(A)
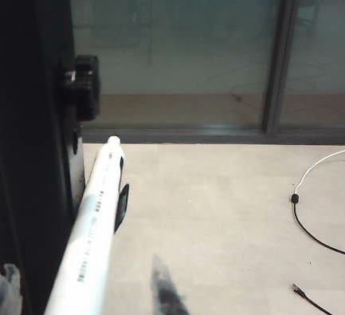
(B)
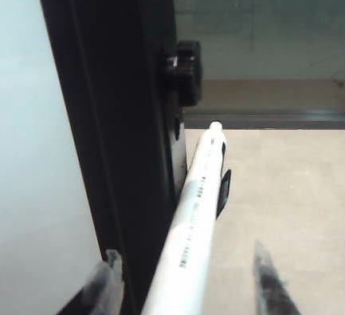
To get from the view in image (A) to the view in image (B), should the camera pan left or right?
Left
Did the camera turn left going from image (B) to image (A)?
No
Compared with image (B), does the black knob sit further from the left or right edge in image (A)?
Right
